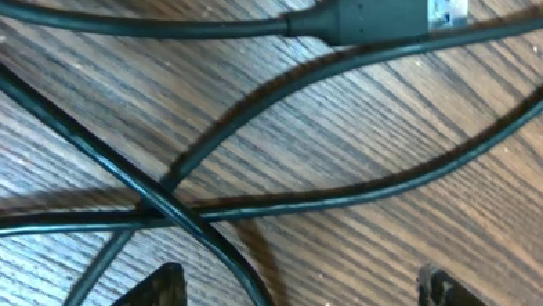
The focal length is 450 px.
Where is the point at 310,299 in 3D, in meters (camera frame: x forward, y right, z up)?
(0.135, 0.012, -0.044)

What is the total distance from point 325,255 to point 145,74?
0.071m

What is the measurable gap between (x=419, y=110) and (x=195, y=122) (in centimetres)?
6.3

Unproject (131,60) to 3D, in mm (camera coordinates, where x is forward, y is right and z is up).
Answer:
(113, -34, 23)

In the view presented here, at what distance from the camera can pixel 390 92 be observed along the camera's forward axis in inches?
4.87

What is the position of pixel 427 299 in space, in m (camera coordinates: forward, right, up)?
(0.086, 0.030, -0.028)

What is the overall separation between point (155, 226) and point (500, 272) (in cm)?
10.9

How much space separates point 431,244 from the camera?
0.137m

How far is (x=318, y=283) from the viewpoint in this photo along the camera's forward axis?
0.134 m

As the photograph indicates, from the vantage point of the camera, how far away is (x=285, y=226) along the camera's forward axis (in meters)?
0.129

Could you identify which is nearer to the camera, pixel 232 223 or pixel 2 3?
pixel 2 3

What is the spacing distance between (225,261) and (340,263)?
0.112 feet

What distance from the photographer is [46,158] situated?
11.6 centimetres

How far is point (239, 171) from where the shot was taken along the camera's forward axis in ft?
0.404

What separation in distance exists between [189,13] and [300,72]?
0.032 meters

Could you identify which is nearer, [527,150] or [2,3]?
[2,3]

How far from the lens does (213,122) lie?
0.391ft

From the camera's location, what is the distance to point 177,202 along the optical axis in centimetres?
12.0

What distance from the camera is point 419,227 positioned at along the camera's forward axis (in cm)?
13.5

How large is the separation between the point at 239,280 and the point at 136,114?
54 millimetres
